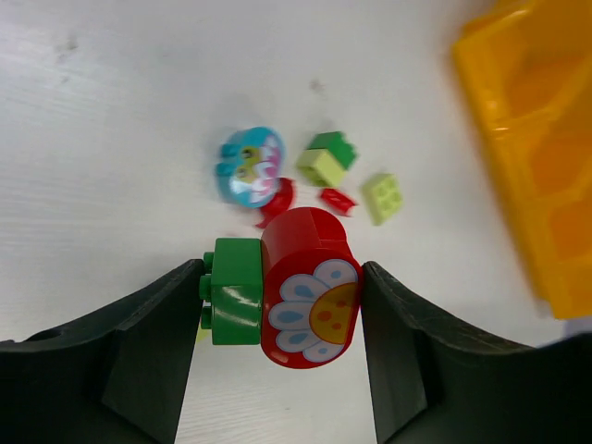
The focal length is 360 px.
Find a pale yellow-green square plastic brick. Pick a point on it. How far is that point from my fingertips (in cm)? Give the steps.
Where the fingertips would meet: at (279, 268), depth: about 14.9 cm
Pale yellow-green square plastic brick: at (319, 166), depth: about 30.6 cm
Ahead = object depth - fingertip depth = 30.6 - 14.9 = 15.7 cm
Right of the fingertips: about 2.8 cm
Down from the fingertips: about -6.8 cm
Straight-line distance = sqrt(ahead^2 + right^2 + down^2) = sqrt(15.7^2 + 2.8^2 + (-6.8)^2) = 17.3 cm
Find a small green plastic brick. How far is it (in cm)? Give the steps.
Pixel: (381, 193)
Opposite edges: (374, 176), (391, 216)
Apparent size = sqrt((391 - 374)^2 + (216 - 176)^2) = 43 px
Physical size: about 4.5 cm
Depth = focal length * physical size / apparent size = 360 * 4.5 / 43 = 37.7 cm
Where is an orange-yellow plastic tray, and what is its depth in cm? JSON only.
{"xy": [523, 57], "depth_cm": 47.9}
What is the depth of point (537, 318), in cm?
60.7
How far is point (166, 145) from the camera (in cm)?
27.1
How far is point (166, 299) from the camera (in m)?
0.105
